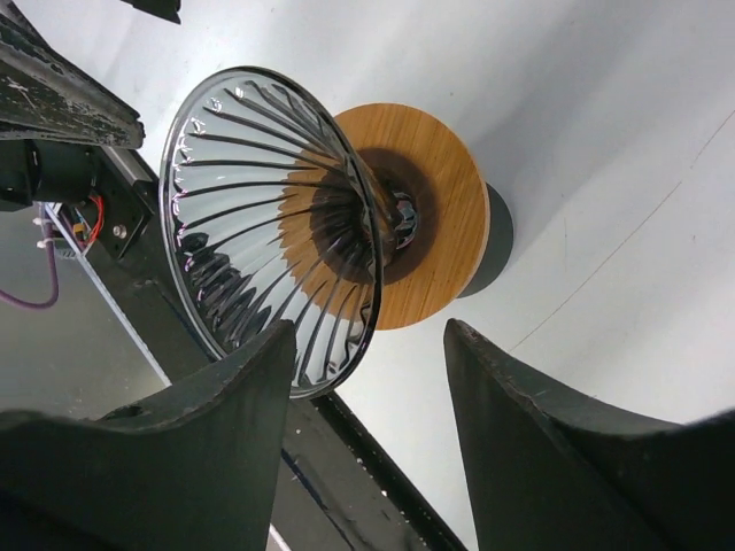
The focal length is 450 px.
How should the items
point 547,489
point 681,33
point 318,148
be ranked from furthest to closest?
point 681,33, point 318,148, point 547,489

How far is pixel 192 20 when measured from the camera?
41.6 cm

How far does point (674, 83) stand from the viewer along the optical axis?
26.5 centimetres

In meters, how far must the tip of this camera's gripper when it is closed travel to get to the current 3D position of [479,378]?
0.053

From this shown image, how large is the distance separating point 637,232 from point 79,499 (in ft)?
1.010

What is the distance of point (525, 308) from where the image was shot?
0.309 m

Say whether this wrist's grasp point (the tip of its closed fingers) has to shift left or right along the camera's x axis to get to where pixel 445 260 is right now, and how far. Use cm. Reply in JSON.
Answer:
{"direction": "right", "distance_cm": 3.1}

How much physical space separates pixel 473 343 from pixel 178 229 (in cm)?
12.2

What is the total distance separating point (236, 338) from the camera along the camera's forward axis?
17.7 cm

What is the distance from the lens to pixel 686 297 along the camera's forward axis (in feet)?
0.885

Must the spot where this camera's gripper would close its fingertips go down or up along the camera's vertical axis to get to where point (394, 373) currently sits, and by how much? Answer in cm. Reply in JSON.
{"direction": "down", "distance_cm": 5.8}

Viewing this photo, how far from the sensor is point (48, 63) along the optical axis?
0.119m

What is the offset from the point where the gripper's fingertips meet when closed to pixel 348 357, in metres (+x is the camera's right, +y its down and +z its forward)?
(-0.007, 0.009, -0.002)

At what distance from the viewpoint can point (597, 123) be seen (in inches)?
11.16

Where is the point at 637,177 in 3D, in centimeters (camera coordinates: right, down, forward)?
(16.4, -6.3, 27.6)

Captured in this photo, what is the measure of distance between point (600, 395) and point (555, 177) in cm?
14.7

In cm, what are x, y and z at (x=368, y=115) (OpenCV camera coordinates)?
(-0.2, -7.2, 19.7)

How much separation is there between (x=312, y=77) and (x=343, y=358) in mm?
291

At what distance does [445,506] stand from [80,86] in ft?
1.139

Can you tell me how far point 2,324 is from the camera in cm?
58.4

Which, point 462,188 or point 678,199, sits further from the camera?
point 678,199

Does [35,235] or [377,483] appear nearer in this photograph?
[377,483]

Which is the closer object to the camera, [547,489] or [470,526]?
[547,489]

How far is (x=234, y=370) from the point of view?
0.100 metres

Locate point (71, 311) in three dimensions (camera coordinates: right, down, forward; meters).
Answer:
(-0.352, 0.039, 0.520)

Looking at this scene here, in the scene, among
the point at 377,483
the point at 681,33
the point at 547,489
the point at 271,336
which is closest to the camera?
the point at 547,489

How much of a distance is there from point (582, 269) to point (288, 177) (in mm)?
206
